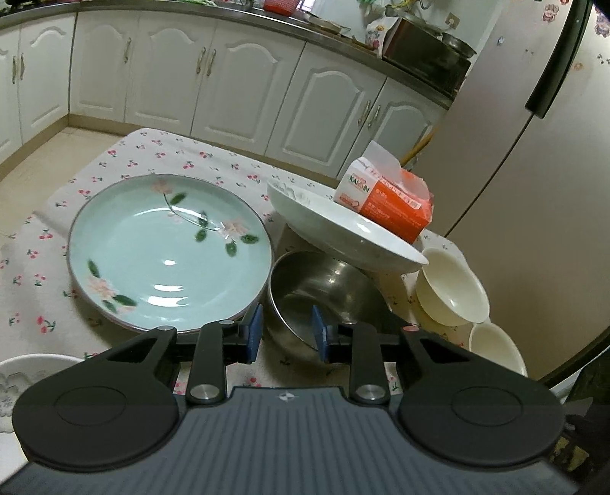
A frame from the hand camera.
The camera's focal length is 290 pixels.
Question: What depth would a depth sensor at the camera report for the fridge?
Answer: 51.7 centimeters

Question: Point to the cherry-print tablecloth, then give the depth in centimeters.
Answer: (x=160, y=152), 28.3 centimeters

